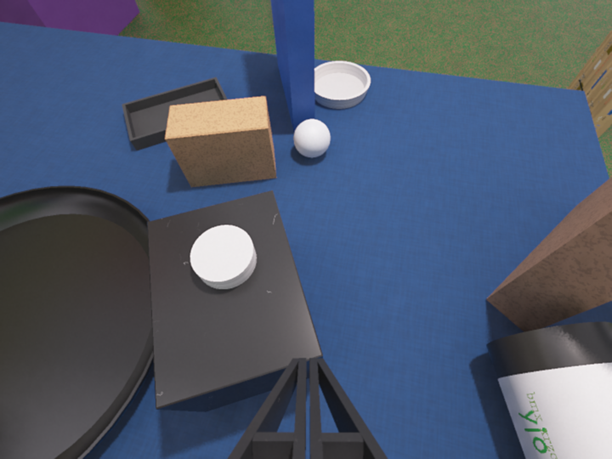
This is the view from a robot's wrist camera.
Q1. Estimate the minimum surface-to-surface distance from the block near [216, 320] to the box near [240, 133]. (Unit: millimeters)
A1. around 54mm

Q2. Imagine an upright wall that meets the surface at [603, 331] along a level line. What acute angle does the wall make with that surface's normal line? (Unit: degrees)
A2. around 17 degrees

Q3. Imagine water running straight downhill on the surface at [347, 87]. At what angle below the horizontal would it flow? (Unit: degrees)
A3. around 0 degrees

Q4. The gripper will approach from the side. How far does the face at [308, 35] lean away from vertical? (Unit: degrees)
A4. around 0 degrees

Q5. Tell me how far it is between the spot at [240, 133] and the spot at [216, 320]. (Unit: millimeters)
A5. around 116mm

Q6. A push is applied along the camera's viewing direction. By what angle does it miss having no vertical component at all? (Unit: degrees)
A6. around 59 degrees

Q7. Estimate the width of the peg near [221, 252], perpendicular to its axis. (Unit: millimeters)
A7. around 25mm

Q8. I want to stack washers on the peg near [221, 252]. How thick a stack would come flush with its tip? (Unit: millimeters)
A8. around 9mm

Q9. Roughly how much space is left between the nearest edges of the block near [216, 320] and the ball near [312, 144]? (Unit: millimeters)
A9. around 68mm

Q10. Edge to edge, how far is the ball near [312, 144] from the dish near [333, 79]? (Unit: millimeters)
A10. around 36mm

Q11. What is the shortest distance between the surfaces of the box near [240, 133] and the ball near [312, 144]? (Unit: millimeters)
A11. around 16mm

